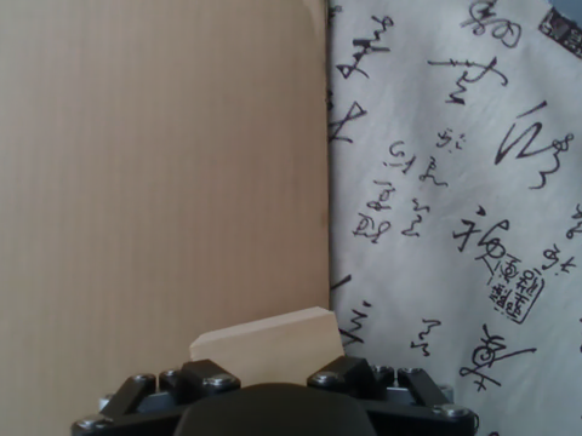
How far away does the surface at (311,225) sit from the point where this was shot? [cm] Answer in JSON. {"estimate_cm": 29.9}
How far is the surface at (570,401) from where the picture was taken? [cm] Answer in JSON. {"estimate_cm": 30.7}
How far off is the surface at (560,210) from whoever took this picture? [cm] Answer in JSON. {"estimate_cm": 30.2}
